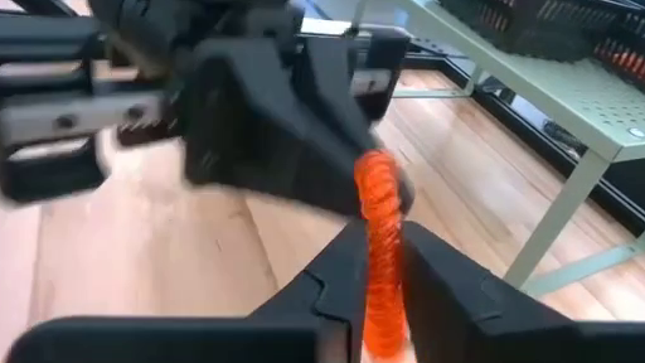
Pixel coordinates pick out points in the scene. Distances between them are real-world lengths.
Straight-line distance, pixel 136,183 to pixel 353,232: two hundred eighty-one millimetres.
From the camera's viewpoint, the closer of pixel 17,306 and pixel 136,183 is pixel 17,306.
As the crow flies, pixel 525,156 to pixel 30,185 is five hundred seven millimetres.
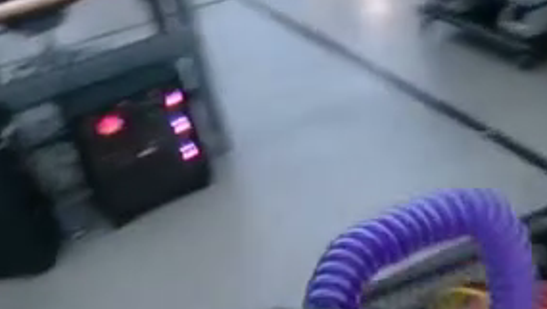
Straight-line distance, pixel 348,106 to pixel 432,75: four hundred ninety-one millimetres.
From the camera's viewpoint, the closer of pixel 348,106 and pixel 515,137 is pixel 515,137.
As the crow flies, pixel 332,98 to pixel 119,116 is one thousand one hundred sixty-two millimetres.
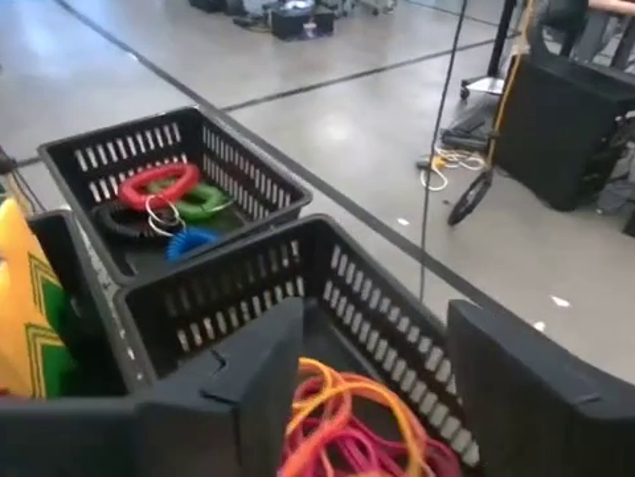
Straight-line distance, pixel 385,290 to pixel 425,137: two thousand five hundred sixteen millimetres.
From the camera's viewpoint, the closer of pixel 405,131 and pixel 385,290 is pixel 385,290.
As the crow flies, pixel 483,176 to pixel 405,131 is seven hundred ninety-four millimetres.
